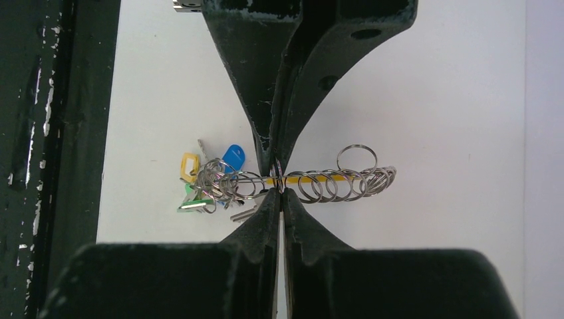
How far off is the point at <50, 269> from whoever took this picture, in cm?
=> 23.9cm
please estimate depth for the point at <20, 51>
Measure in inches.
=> 8.8in
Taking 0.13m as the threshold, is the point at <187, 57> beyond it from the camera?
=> yep
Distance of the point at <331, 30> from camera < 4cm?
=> nope
